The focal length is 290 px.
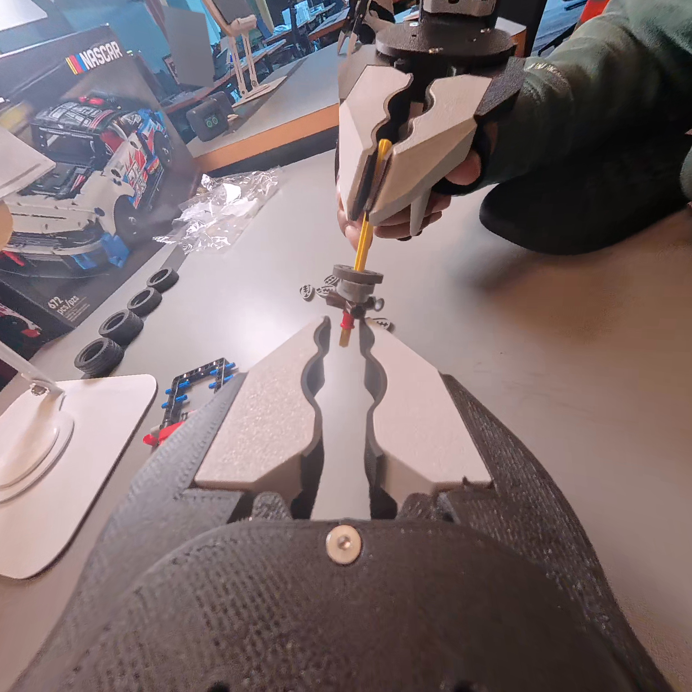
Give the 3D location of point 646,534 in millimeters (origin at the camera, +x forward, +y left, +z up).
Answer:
(128, -132, -83)

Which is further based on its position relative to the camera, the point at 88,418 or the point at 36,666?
the point at 88,418

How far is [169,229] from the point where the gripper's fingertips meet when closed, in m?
0.552

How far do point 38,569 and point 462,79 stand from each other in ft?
1.304

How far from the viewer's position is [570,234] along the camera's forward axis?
22.9cm

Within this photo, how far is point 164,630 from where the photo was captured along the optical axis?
0.041 m

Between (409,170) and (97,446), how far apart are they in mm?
330

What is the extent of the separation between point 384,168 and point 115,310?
1.592 feet

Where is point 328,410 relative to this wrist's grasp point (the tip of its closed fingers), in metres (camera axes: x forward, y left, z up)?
(0.063, 0.013, -0.062)

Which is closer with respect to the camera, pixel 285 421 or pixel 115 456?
pixel 285 421

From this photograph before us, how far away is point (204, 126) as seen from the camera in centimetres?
68.1

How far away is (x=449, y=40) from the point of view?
0.154 m

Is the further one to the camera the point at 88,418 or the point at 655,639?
the point at 88,418

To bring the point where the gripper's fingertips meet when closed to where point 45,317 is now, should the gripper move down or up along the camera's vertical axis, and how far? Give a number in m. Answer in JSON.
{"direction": "up", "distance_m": 0.026}

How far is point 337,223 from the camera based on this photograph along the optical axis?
1.282 feet

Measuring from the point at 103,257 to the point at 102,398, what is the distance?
27.7 centimetres

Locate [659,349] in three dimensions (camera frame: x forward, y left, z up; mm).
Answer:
(172, -186, -2)

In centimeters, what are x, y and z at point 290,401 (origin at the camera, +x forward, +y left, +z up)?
(8.4, 1.6, -1.6)

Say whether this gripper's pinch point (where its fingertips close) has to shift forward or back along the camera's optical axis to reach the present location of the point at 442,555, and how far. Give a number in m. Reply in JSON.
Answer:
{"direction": "back", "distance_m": 0.104}

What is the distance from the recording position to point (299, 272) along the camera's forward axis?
1.126ft

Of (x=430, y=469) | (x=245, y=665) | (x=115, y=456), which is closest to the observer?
(x=245, y=665)

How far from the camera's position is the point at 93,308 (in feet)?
1.482

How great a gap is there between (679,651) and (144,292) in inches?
21.27

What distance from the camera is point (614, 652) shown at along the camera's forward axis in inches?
1.66

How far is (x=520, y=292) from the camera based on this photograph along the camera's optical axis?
0.229 metres

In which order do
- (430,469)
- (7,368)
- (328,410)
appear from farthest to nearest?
1. (7,368)
2. (328,410)
3. (430,469)
